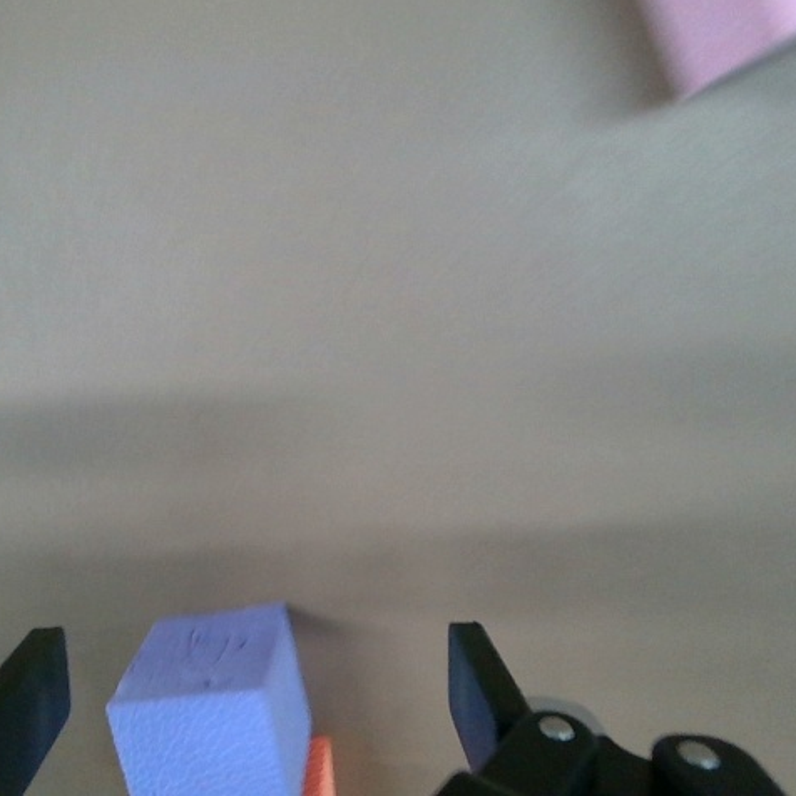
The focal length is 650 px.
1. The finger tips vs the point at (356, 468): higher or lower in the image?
In the image, the finger tips appear lower than the point at (356, 468).
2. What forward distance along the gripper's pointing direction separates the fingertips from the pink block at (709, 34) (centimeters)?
Estimated 6.0 centimeters.
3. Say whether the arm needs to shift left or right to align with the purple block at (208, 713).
Going by the photo, left.
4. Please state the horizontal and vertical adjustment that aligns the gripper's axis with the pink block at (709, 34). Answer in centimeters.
It's 14.2 centimeters right and 17.0 centimeters up.
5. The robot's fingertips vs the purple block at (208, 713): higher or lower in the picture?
The robot's fingertips are higher in the picture.
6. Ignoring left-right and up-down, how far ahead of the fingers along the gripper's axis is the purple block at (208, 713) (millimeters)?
About 47 millimeters along the axis.
